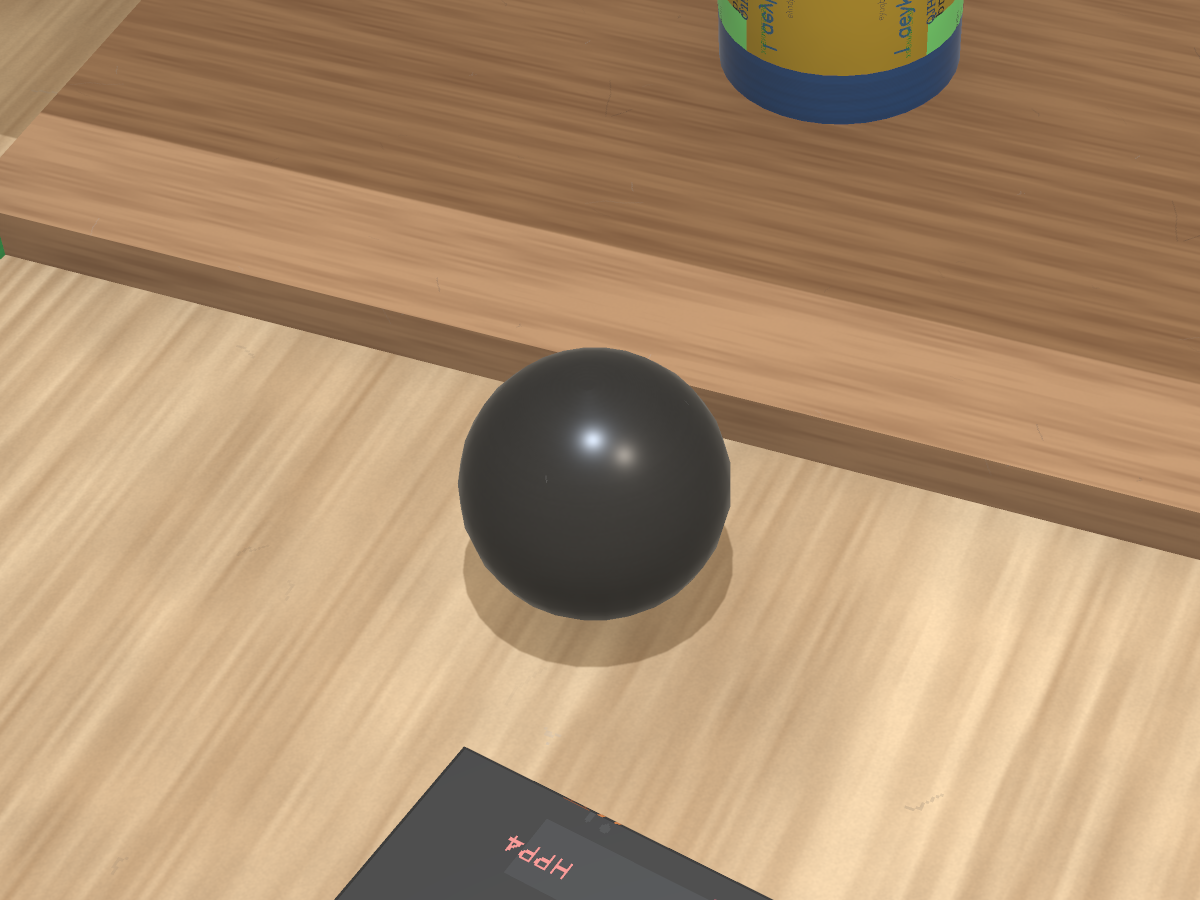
**Question:** Looking at this photo, is the ball at (x=594, y=484) or pixel (x=340, y=213) farther from where the picture was taken?
**Answer:** pixel (x=340, y=213)

**Question:** distance from the ball at (x=594, y=484) to pixel (x=835, y=408), in centimeters?
**Answer:** 8.3

**Question:** Work out how far pixel (x=835, y=408) is from the camera's viewpoint. Measure in centimeters.
**Answer:** 56.9

**Question:** Checking: how far is pixel (x=501, y=852) from my camera right now, in centimeters?
**Answer:** 30.6

**Question:** Depth reading at pixel (x=439, y=379), in centimeters?
**Answer:** 60.2

